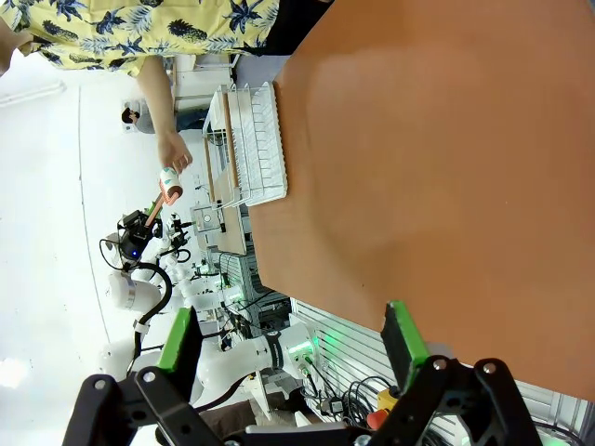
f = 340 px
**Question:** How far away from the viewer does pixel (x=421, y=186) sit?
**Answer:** around 43.0 cm

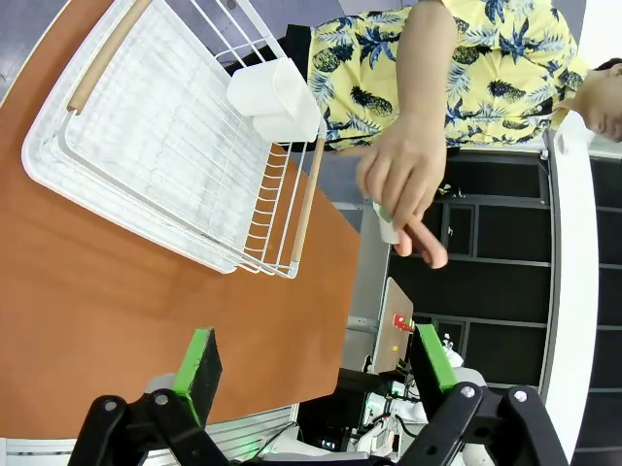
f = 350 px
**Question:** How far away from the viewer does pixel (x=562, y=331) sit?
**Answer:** around 367.5 cm

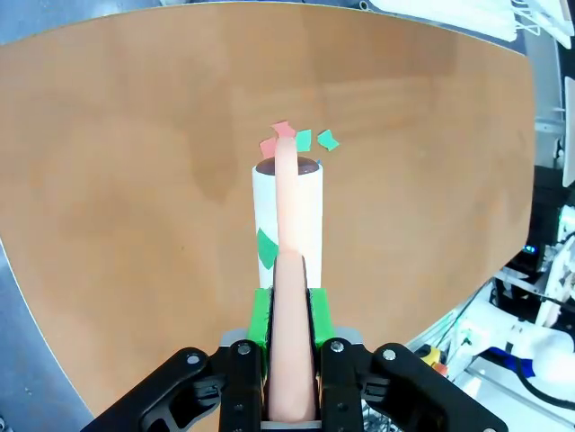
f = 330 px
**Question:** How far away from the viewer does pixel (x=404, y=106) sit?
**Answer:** around 44.7 cm

